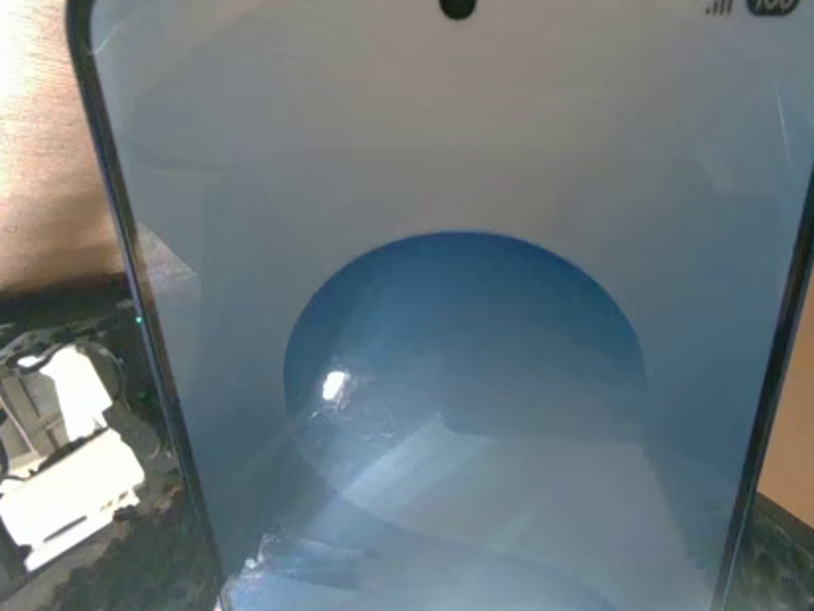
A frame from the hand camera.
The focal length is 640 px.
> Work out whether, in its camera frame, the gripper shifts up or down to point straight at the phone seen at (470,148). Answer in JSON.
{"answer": "up"}
